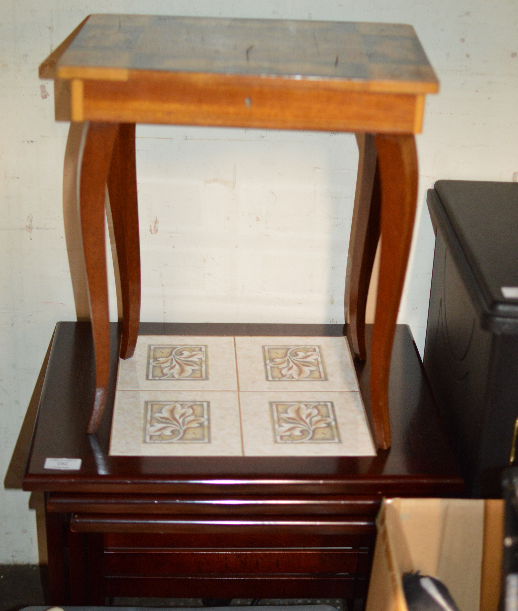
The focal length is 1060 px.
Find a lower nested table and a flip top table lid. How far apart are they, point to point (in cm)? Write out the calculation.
Lower nested table: pixel (222, 493), depth ≈ 124.0 cm
Flip top table lid: pixel (253, 51), depth ≈ 114.1 cm
Offset in the image plane ≈ 49.6 cm
Depth offset = 124.0 - 114.1 = 9.9 cm
Total distance = sqrt(offset in the image plane^2 + depth offset^2) = sqrt(49.6^2 + 9.9^2) = 50.6 cm
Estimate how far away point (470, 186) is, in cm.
142.0
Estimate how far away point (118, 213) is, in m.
1.356
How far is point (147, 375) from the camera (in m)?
1.397
